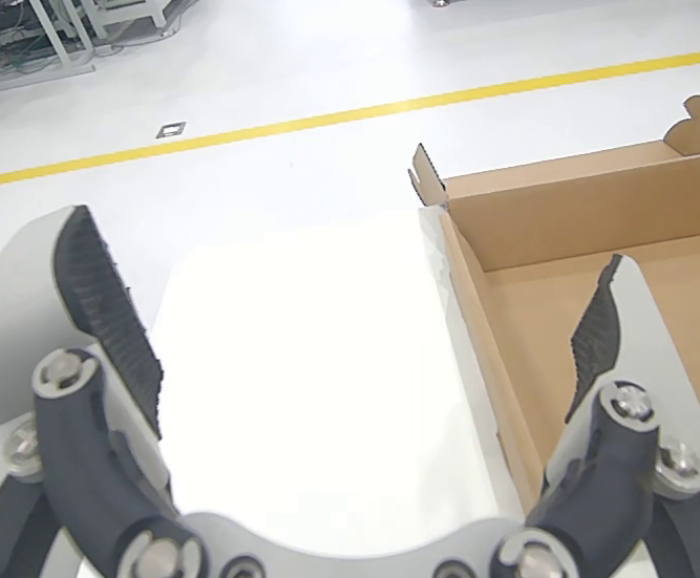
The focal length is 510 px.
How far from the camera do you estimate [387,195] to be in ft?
5.455

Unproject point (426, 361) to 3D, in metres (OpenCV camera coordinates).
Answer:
(0.055, 0.051, 0.365)

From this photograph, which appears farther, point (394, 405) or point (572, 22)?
point (572, 22)

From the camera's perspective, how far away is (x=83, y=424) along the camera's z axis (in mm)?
76

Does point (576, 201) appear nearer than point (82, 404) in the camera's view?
No

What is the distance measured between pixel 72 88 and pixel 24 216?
4.422 ft

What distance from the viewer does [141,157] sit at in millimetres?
2118

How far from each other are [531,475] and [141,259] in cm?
162.7

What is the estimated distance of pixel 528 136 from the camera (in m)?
1.746

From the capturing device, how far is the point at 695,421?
0.085 metres

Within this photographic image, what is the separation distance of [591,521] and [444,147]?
1.835m

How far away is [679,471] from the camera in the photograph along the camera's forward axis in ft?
0.262

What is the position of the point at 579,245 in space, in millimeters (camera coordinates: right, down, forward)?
(185, -34, 400)

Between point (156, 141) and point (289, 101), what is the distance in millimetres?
631

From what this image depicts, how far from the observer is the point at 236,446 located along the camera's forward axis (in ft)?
1.119

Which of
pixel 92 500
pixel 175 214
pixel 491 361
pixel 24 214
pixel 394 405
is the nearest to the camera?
pixel 92 500

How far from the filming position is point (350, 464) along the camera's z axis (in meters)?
0.323

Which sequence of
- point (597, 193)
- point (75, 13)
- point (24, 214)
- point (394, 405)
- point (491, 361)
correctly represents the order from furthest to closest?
1. point (75, 13)
2. point (24, 214)
3. point (597, 193)
4. point (394, 405)
5. point (491, 361)

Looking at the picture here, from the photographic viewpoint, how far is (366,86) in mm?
2209

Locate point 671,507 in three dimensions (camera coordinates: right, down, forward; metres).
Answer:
(0.050, 0.034, 0.080)

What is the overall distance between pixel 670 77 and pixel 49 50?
12.794ft

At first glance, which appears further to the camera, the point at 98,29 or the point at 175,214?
the point at 98,29

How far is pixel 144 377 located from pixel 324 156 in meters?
1.841
